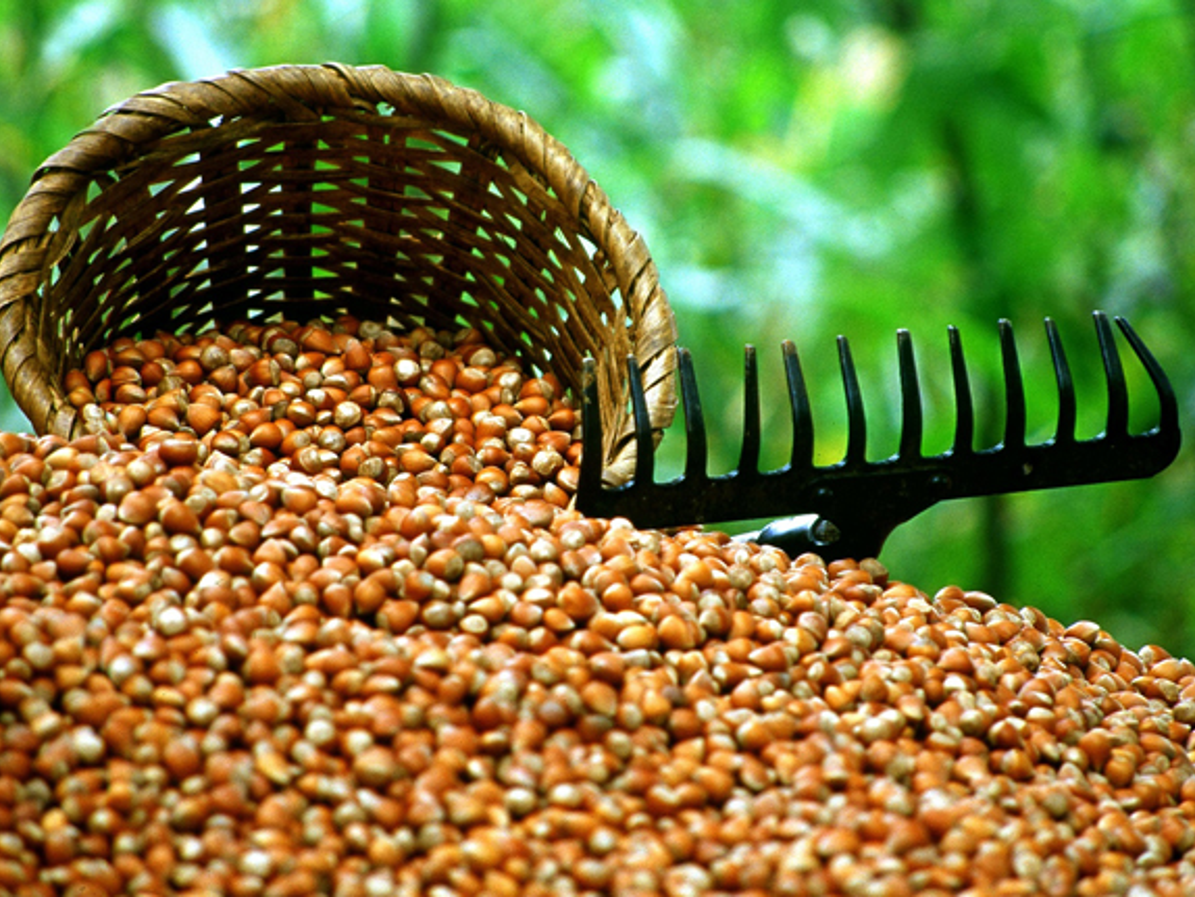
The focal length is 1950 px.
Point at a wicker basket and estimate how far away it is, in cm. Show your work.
Location: (327, 234)
Edge pixels: (15, 215), (646, 252)
Apparent size = √((646 − 15)² + (252 − 215)²) = 632 px
Physical size ≈ 34.8 cm
Distance = focal length × physical size ÷ apparent size = 1950 × 34.8 ÷ 632 = 107.4 cm
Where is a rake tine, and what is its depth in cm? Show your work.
Location: (592, 440)
Edge pixels: (590, 502), (592, 359)
Apparent size = √((592 − 590)² + (502 − 359)²) = 143 px
Physical size ≈ 7.1 cm
Distance = focal length × physical size ÷ apparent size = 1950 × 7.1 ÷ 143 = 96.8 cm
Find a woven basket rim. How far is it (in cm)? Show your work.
Location: (309, 100)
Edge pixels: (21, 200), (640, 238)
Apparent size = √((640 − 21)² + (238 − 200)²) = 620 px
Physical size ≈ 32.3 cm
Distance = focal length × physical size ÷ apparent size = 1950 × 32.3 ÷ 620 = 101.6 cm
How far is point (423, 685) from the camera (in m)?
0.830
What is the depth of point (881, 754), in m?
0.833
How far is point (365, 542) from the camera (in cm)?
90.1
